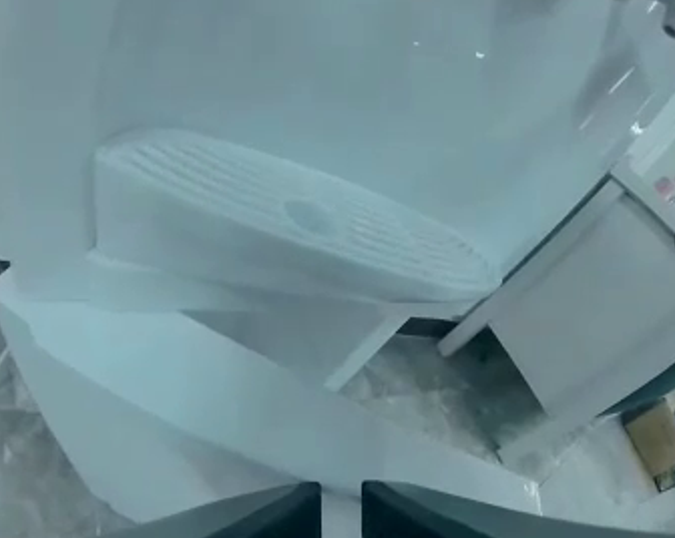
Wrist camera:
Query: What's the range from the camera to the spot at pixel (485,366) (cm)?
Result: 108.6
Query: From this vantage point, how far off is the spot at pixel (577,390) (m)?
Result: 0.650
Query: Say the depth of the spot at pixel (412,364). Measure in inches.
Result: 33.7
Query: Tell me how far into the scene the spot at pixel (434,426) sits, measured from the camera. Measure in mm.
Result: 708
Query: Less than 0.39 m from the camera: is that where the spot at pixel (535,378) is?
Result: No.
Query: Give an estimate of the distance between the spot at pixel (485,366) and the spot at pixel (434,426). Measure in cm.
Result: 50.3
